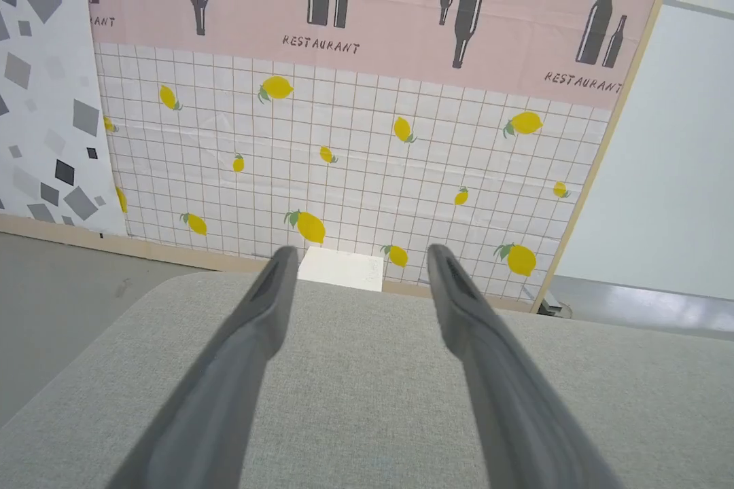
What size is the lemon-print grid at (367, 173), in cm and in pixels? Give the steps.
Physical size ≈ 123.8 cm
Edge pixels: (114, 133), (572, 207)
Apparent size = sqrt((572 - 114)^2 + (207 - 133)^2) = 464 px
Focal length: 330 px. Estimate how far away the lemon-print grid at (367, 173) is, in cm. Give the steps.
Distance from the camera = focal length * physical size / apparent size = 330 * 123.8 / 464 = 88.0 cm
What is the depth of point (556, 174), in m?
0.816
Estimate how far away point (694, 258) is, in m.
1.054
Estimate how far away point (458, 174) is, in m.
0.842
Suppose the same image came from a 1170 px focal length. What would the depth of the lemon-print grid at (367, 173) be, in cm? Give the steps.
Distance from the camera = focal length * physical size / apparent size = 1170 * 123.8 / 464 = 312.2 cm
